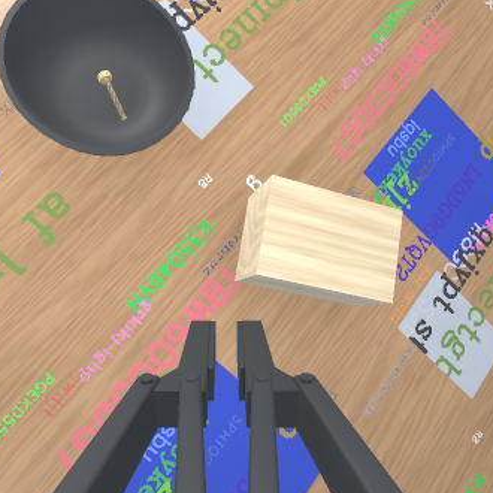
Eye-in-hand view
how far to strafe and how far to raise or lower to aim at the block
Right 46 mm, up 33 mm
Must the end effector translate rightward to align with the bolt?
No
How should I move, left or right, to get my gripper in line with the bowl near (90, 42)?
Left
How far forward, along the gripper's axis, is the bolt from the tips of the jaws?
76 mm
